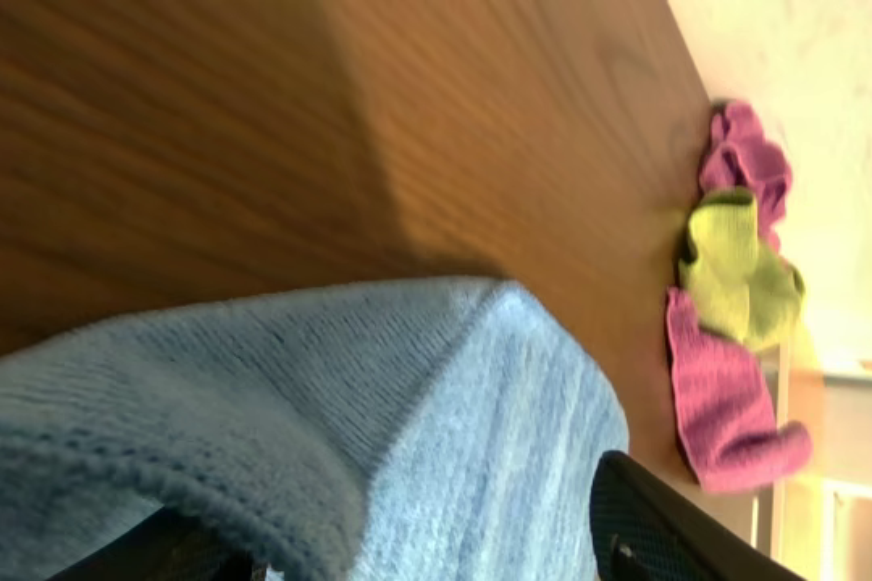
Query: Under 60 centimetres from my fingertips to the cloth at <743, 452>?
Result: Yes.
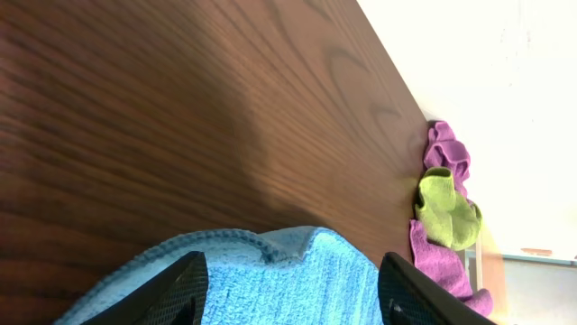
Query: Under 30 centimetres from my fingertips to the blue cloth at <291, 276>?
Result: Yes.
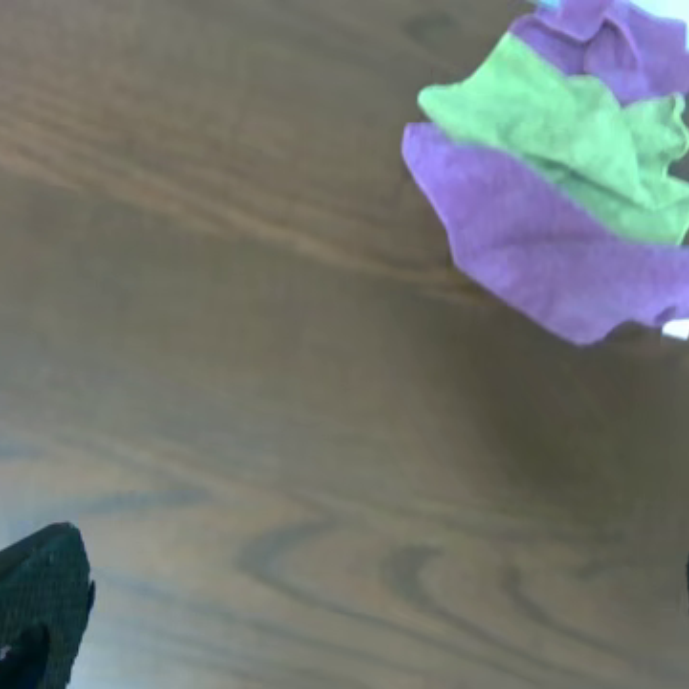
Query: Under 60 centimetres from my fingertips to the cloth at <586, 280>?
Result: Yes.
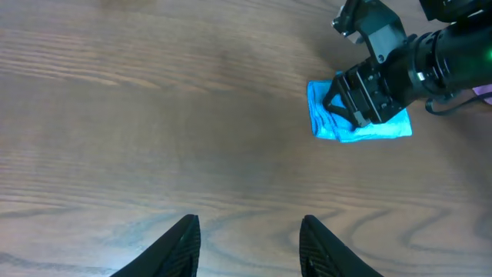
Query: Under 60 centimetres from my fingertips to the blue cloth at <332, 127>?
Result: Yes.
